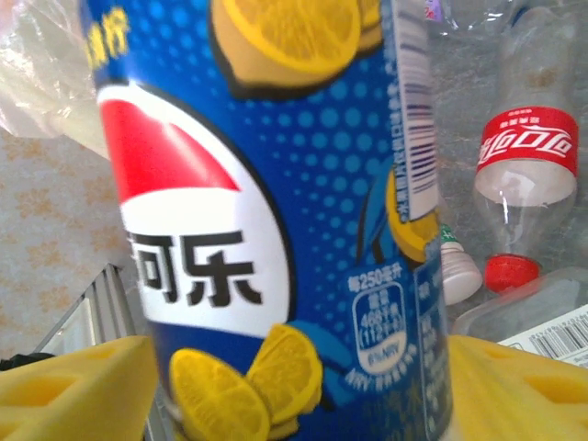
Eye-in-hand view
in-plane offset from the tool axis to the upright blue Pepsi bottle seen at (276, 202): left: 0.4 cm; up: 4.9 cm
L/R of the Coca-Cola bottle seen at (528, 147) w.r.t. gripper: right
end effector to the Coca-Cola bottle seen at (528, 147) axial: 16.3 cm
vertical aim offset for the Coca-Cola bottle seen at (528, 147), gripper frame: up: 1.1 cm
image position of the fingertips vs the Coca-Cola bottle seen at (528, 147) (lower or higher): lower
